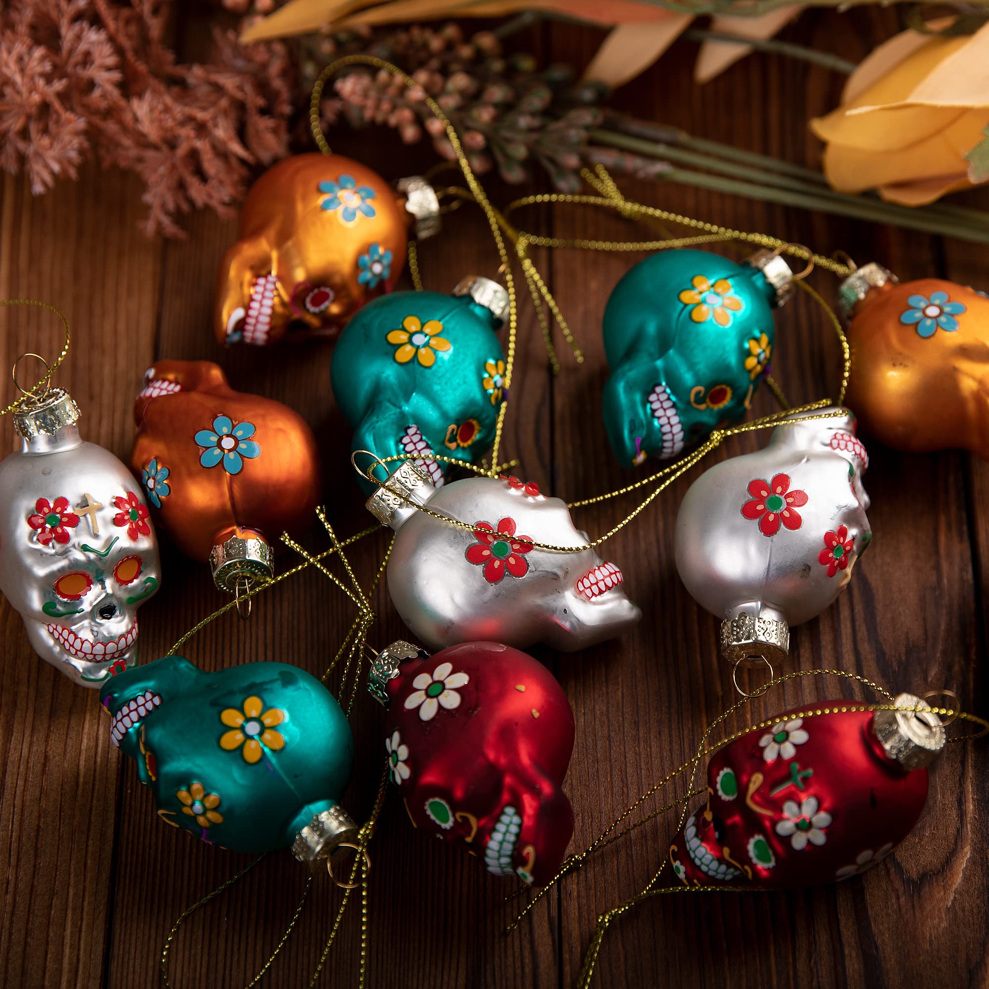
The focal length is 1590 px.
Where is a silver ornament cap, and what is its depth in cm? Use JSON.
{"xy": [910, 732], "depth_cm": 28.1}
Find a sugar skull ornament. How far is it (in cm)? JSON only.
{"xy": [495, 565], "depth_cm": 30.6}
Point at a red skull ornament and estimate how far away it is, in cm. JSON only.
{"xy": [480, 750], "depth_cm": 28.3}
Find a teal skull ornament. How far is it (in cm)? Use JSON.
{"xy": [238, 752], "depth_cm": 28.7}
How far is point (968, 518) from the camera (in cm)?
33.9
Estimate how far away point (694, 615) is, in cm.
33.0
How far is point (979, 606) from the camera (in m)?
0.328
